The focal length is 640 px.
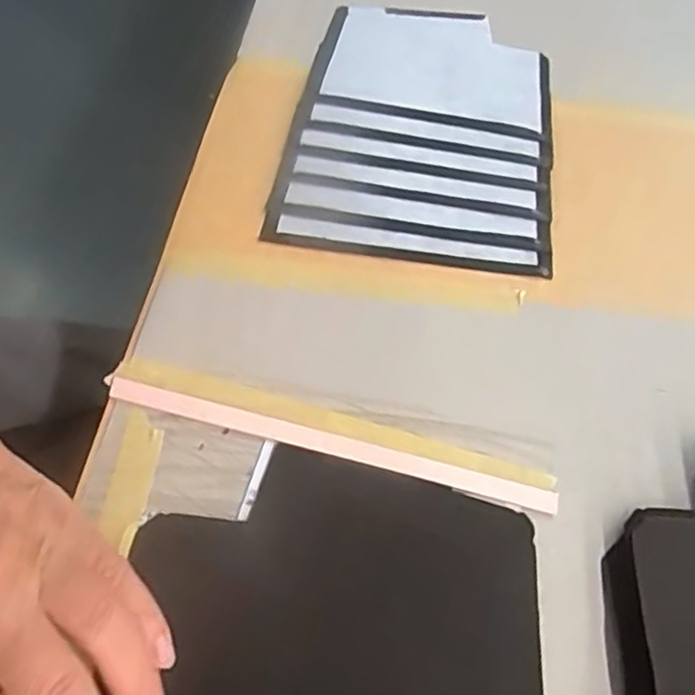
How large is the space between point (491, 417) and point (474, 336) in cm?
4.7

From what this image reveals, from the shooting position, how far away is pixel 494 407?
0.328 meters

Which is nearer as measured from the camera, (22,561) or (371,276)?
(22,561)

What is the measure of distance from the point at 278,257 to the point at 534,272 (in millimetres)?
149

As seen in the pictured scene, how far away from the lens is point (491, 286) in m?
0.364

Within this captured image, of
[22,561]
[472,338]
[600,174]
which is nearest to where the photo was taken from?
[22,561]

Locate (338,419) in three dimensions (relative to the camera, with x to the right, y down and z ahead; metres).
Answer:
(-0.004, 0.033, 0.320)

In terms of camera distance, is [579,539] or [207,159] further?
[207,159]

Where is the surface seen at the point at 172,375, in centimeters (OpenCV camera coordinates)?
(-8.5, 1.2, 32.6)

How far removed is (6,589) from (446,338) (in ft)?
0.717

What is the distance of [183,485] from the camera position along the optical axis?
304 mm

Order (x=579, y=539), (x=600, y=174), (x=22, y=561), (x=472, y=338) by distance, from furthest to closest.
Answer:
(x=600, y=174) > (x=472, y=338) > (x=579, y=539) > (x=22, y=561)

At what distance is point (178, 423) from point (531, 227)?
0.752 feet

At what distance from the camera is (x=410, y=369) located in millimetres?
337

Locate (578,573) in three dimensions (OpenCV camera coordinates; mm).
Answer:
(103, 98, 294)

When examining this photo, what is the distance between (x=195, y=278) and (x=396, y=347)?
117 mm

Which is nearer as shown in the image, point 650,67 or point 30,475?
point 30,475

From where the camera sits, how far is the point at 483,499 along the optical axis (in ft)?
0.998

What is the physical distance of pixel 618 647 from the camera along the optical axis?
28.3 cm

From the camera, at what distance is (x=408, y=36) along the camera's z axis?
18.71 inches

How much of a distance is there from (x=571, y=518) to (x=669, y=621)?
0.054 meters

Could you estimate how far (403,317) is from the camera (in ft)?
1.155

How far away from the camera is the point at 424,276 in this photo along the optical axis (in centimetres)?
36.5
